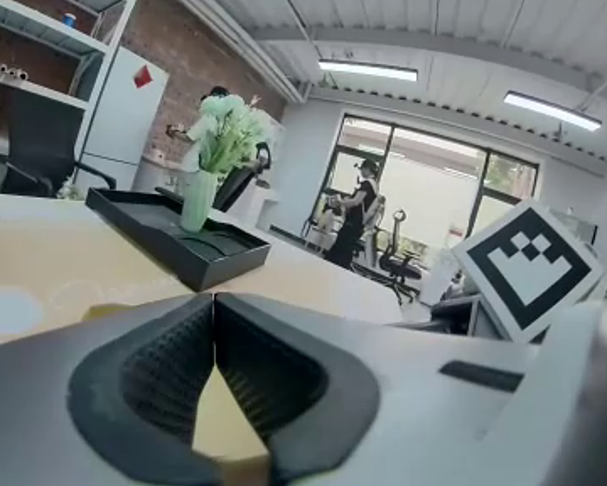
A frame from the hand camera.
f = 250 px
- deeper of point (x=437, y=275) and point (x=245, y=264): point (x=437, y=275)
- depth of point (x=164, y=245) (feet): 1
- depth reading for point (x=42, y=34) (feet): 2
- nearer of point (x=208, y=44) and point (x=204, y=16): point (x=204, y=16)
- range to point (x=413, y=49) (feet): 7
